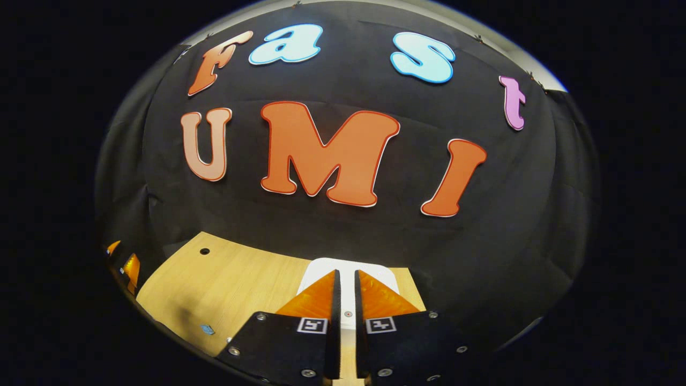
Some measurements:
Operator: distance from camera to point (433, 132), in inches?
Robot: 14.3 inches.
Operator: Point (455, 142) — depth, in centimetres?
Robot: 36.8 centimetres.
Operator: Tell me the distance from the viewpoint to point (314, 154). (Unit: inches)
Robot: 16.0 inches.
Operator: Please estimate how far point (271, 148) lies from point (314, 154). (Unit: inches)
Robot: 4.7 inches.
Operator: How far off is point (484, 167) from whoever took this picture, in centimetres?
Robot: 39.5 centimetres.
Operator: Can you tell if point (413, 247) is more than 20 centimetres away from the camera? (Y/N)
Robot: Y.
